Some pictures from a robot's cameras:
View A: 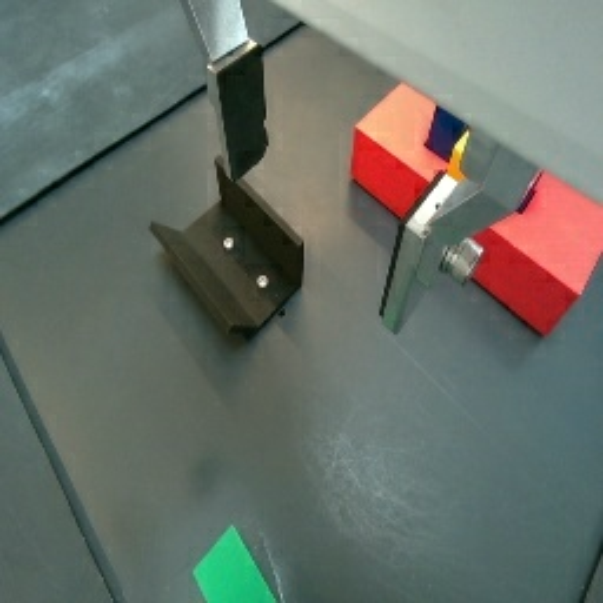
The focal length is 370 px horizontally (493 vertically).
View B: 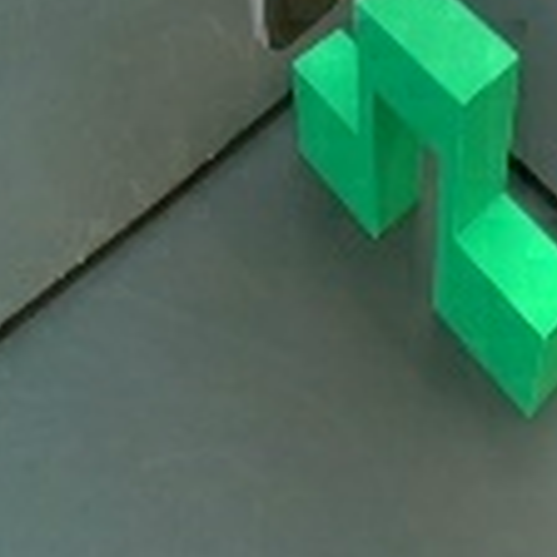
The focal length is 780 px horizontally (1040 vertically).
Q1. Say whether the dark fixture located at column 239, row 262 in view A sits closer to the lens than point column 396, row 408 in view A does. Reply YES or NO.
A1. NO

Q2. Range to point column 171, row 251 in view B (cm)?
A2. 38.7 cm

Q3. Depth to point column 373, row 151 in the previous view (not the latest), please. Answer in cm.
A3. 37.9 cm

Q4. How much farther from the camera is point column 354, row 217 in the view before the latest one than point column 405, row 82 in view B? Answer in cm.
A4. 10.1 cm

